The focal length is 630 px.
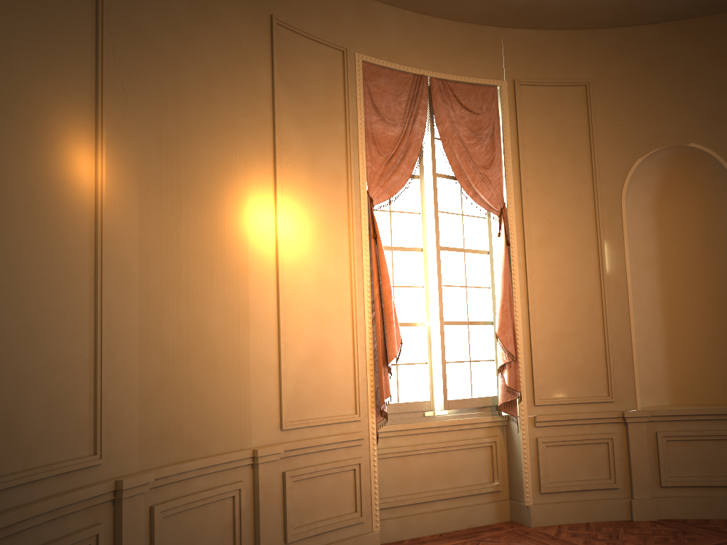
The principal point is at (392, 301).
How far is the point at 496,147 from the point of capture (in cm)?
536

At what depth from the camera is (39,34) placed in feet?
8.75

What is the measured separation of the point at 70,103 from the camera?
284 cm

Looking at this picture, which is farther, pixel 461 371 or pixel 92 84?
pixel 461 371

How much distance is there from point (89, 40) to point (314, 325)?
84.8 inches

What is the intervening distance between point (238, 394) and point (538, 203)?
10.1 feet

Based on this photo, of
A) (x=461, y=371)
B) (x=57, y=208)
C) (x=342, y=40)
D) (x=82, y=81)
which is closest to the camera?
(x=57, y=208)

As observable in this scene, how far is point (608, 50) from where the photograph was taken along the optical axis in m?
5.60

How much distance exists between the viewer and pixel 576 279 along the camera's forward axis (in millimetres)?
5392

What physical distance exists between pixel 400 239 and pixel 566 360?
1.73 meters

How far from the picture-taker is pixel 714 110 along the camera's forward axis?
539 centimetres

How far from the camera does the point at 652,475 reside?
524 cm

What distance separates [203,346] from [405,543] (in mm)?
2307

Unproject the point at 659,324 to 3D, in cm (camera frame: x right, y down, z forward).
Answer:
(244, 21, 575)

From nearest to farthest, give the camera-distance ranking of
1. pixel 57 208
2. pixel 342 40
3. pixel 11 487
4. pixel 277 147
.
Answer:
1. pixel 11 487
2. pixel 57 208
3. pixel 277 147
4. pixel 342 40

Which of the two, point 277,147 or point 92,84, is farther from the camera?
point 277,147

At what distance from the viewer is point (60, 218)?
107 inches

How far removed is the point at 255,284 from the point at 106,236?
1.12 m

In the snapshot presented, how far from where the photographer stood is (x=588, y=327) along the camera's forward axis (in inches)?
211

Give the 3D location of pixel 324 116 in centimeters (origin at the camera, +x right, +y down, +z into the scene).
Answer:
(-50, -135, 460)

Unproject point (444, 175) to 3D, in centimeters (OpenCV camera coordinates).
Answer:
(43, -106, 531)

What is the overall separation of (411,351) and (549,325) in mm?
1213
